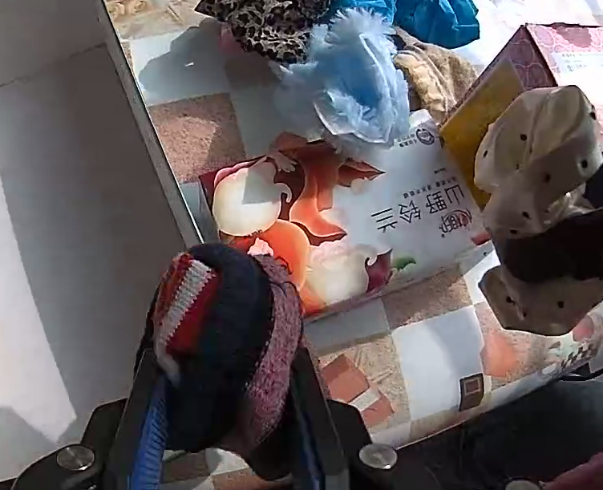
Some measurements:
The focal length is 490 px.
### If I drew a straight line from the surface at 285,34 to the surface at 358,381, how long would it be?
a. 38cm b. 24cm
b.

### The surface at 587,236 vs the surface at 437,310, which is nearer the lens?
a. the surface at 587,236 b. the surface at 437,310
a.

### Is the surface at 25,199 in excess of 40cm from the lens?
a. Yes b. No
b.

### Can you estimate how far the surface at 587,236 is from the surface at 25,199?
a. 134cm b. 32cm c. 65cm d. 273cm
b.

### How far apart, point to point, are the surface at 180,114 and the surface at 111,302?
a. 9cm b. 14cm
b.

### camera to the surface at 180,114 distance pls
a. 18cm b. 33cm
b.

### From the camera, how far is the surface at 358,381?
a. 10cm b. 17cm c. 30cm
c.

